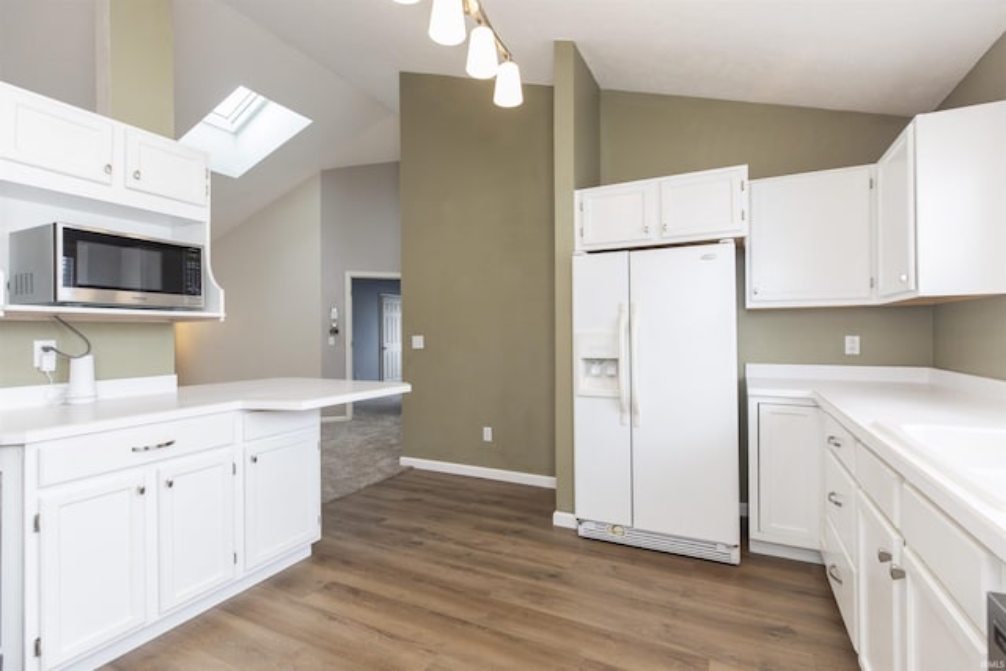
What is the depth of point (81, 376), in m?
2.176
